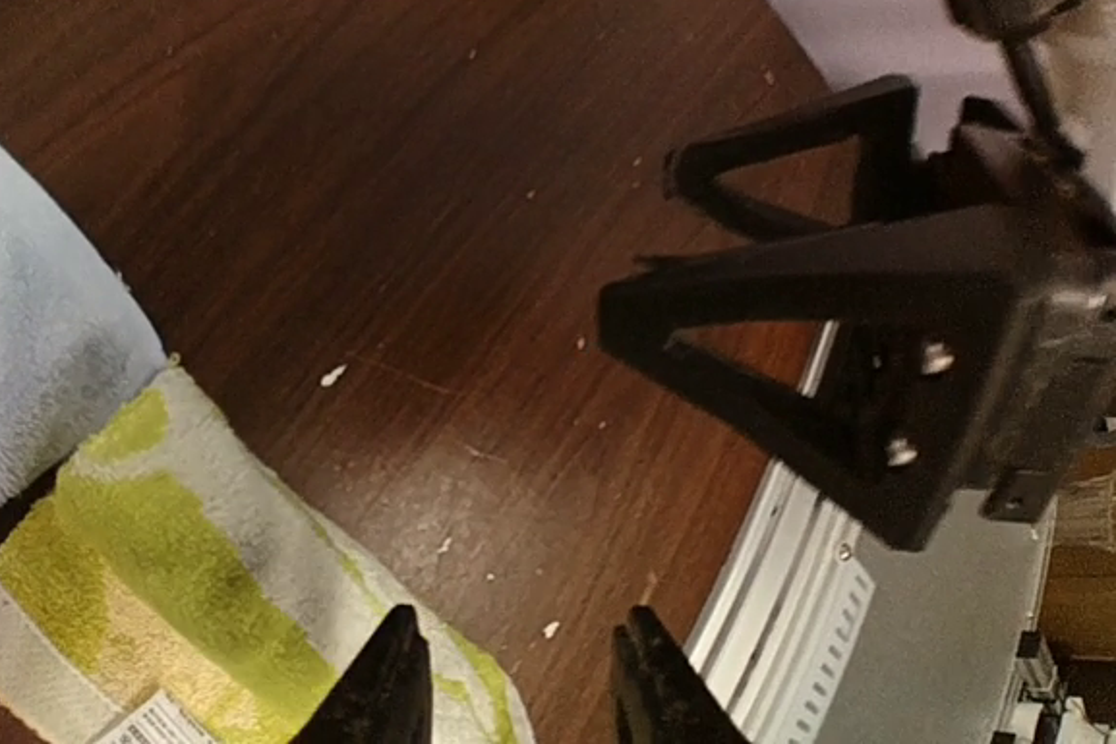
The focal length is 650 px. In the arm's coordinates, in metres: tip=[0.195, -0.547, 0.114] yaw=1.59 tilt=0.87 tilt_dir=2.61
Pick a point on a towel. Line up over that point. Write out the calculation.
Towel: pixel (173, 571)
Going straight down, the gripper lands at: (382, 580)
Gap right in the picture: about -0.050 m
Gap up in the picture: about 0.004 m
Picture right, in the arm's axes = (cos(yaw), sin(yaw)) = (cos(1.59), sin(1.59)) = (-0.019, 1.000)
Picture up, in the arm's axes = (-sin(yaw), cos(yaw)) = (-1.000, -0.019)
Move = gap right * picture right + gap up * picture up = -0.050 * (-0.019, 1.000) + 0.004 * (-1.000, -0.019) = (-0.003, -0.050) m
Target = tip + move = (0.195, -0.547) + (-0.003, -0.050) = (0.192, -0.597) m
Length of the move = sqrt((-0.003)^2 + (-0.050)^2) = 0.050 m
Lined up already (within 0.02 m)? 0.050 >= 0.02, so no
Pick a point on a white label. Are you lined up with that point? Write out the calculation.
White label: pixel (169, 715)
Going straight down, the gripper lands at: (382, 580)
Gap right in the picture: about -0.051 m
Gap up in the picture: about -0.041 m
Picture right, in the arm's axes = (cos(yaw), sin(yaw)) = (cos(1.59), sin(1.59)) = (-0.019, 1.000)
Picture up, in the arm's axes = (-sin(yaw), cos(yaw)) = (-1.000, -0.019)
Move = gap right * picture right + gap up * picture up = -0.051 * (-0.019, 1.000) + (-0.041) * (-1.000, -0.019) = (0.042, -0.050) m
Target = tip + move = (0.195, -0.547) + (0.042, -0.050) = (0.237, -0.597) m
Length of the move = sqrt(0.042^2 + (-0.050)^2) = 0.065 m
Lined up (within 0.02 m)? 0.065 >= 0.02, so no
